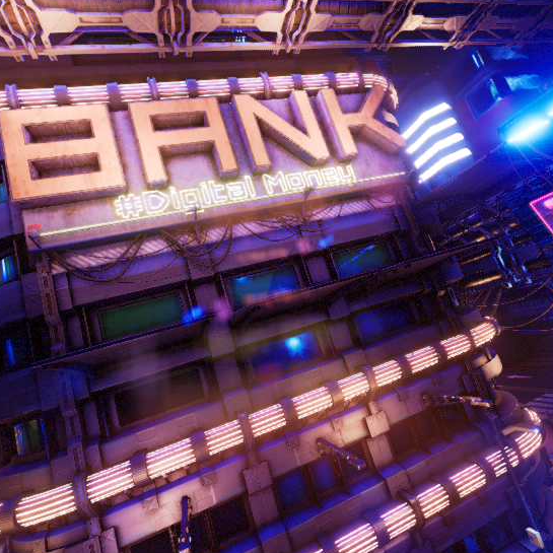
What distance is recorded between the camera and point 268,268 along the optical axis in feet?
45.9

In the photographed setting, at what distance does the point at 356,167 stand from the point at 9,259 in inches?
569

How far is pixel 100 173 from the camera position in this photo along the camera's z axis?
10.8 m

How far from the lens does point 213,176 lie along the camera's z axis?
12632 mm

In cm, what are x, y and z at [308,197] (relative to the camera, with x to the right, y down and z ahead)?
(134, -332, 1358)

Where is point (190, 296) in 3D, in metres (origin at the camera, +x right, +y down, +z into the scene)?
(-3.40, 0.79, 12.67)

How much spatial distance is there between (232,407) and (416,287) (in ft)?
31.7

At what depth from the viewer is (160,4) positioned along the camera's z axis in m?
11.1

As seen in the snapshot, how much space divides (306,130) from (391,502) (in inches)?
584

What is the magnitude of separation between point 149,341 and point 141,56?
51.0 feet

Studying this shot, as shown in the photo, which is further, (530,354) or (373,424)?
(530,354)

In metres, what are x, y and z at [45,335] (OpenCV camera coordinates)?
(-7.96, 2.02, 10.99)

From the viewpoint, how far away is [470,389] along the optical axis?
47.0 ft

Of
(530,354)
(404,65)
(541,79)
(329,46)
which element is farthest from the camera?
(404,65)

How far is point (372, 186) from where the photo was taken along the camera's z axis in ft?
48.0

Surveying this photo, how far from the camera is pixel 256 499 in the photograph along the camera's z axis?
11546mm

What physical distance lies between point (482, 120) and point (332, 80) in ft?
129

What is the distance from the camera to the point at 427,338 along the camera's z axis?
14.6 meters

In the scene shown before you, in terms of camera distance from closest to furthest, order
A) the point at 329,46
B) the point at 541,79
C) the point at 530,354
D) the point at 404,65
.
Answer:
the point at 329,46
the point at 530,354
the point at 541,79
the point at 404,65

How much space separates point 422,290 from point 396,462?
7377mm

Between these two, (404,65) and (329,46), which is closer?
(329,46)

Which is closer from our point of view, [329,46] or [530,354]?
[329,46]

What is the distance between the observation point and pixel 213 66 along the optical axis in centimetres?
1695
